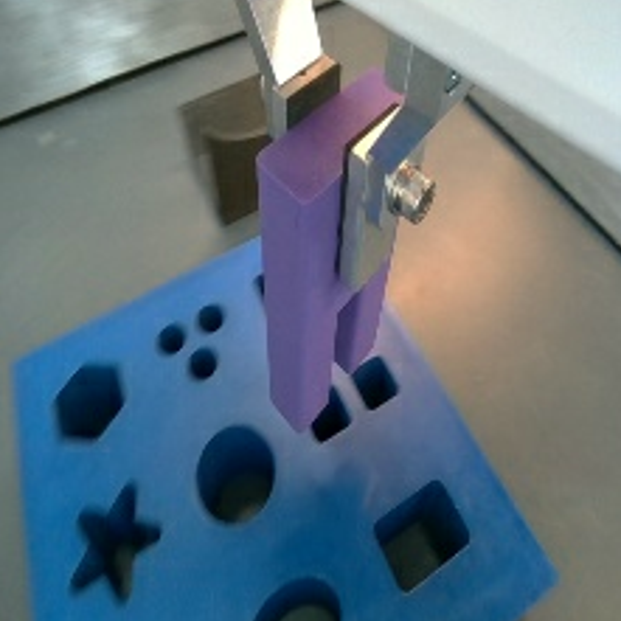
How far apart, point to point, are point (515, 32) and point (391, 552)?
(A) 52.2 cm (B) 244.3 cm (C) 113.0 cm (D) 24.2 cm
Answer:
D
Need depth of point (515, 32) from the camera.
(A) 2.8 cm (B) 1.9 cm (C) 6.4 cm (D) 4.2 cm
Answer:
C
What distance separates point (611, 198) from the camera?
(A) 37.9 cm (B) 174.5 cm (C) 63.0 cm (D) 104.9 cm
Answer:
A
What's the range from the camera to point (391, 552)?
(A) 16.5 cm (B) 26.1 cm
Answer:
B
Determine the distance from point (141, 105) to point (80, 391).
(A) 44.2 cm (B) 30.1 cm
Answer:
B
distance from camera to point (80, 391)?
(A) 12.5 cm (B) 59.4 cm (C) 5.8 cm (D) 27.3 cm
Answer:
D
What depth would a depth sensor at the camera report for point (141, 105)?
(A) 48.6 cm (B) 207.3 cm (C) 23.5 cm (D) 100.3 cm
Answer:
A
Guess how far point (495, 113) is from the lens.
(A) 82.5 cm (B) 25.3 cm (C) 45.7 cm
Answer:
C
